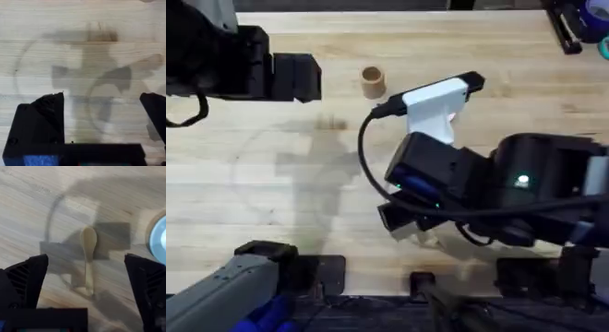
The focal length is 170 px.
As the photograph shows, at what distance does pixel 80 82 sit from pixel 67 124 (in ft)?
0.398

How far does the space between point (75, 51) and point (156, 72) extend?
0.680 ft

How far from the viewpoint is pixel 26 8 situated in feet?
1.276

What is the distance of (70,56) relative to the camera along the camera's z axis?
41.6cm

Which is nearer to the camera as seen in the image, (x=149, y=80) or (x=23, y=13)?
(x=23, y=13)

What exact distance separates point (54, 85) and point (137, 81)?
0.696 feet

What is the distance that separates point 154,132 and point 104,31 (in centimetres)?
29.4

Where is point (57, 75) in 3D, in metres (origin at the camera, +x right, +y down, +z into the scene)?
(-0.064, -0.018, 0.423)

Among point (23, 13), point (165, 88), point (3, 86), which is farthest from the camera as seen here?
point (165, 88)

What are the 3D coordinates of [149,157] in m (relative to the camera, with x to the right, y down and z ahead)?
(0.181, 0.204, 0.483)

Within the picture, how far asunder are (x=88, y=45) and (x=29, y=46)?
146 mm

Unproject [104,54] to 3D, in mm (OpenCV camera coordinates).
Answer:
(52, -70, 421)

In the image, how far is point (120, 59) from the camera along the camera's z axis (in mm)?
426

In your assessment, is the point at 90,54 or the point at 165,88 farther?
the point at 165,88

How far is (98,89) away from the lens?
43.7 centimetres

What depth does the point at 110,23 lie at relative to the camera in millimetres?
408

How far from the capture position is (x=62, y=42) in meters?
0.409

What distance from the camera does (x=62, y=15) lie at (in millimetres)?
398

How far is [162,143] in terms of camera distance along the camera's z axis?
0.477 m

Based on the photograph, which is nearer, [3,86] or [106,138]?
[3,86]

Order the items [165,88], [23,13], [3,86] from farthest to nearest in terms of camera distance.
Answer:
1. [165,88]
2. [3,86]
3. [23,13]

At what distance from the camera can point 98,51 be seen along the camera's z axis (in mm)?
419

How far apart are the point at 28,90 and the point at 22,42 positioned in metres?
0.123
